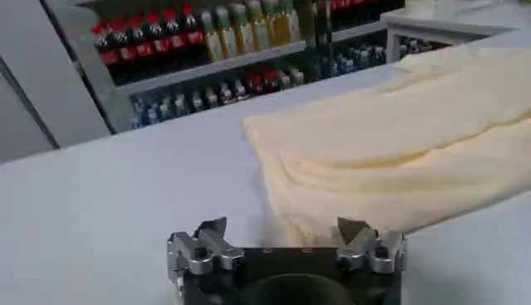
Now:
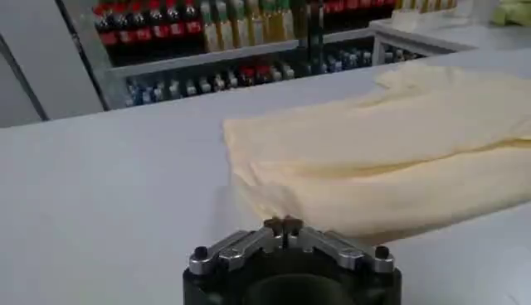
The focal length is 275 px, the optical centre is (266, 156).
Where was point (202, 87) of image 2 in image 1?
[209, 99]
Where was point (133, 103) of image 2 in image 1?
[139, 121]
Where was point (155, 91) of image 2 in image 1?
[161, 107]
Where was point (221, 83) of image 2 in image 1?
[228, 92]
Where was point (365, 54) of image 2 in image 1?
[377, 49]
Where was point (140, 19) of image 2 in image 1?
[140, 34]
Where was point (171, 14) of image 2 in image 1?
[171, 26]
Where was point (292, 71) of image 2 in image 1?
[301, 74]
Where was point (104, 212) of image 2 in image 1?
[101, 272]
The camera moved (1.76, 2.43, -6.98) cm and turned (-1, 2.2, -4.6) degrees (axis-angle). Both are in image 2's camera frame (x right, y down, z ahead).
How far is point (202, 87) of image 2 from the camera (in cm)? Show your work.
Match in image 1: (209, 99)
Lens distortion: small
With the camera's turn undone = (209, 99) rotated by (1, -2.2, 4.6) degrees = (203, 89)
Disparity in y = 89 - 87 = 2 px, too small to triangulate
Depth ≈ 134.6 cm
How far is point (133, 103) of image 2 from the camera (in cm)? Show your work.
Match in image 1: (139, 121)
Lens distortion: small
With the camera's turn undone = (139, 121) rotated by (1, -2.2, 4.6) degrees = (129, 105)
Disparity in x = 129 - 133 = -4 px, too small to triangulate
Depth ≈ 130.5 cm
